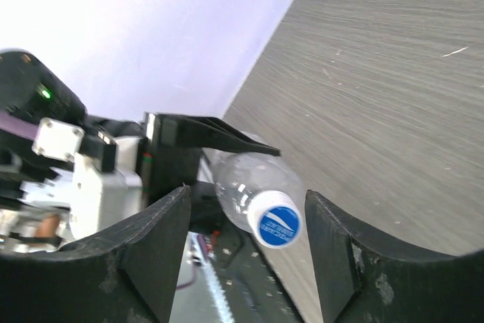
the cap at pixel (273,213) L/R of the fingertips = right
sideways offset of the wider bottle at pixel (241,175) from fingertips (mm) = left 5
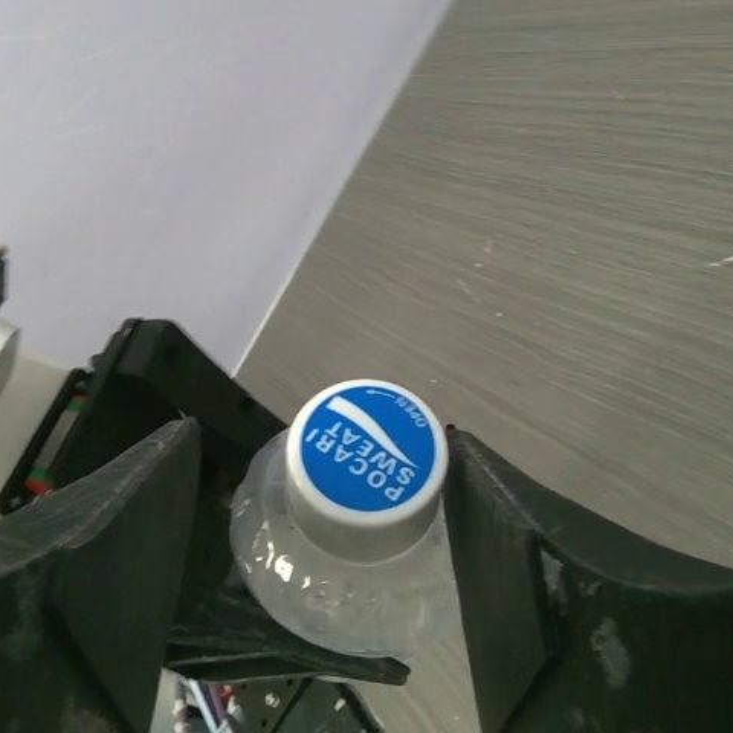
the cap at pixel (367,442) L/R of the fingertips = right
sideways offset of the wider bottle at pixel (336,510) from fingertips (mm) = right 5
